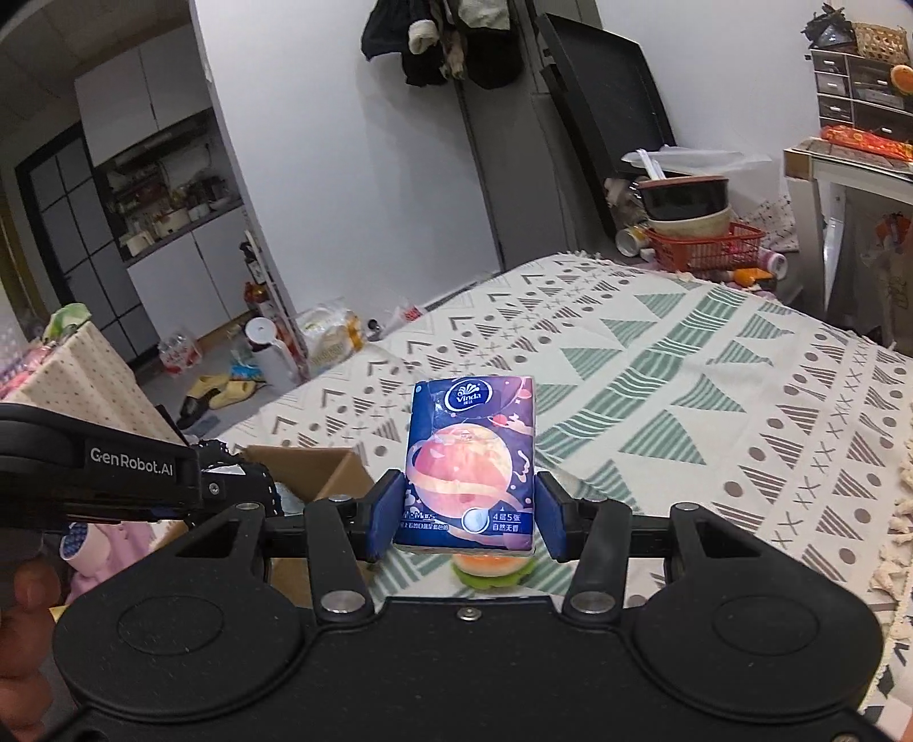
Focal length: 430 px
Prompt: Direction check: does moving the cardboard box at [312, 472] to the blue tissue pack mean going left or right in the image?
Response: right

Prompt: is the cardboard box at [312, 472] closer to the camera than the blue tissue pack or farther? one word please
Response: farther

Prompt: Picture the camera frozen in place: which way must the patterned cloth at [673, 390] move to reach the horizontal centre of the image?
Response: left

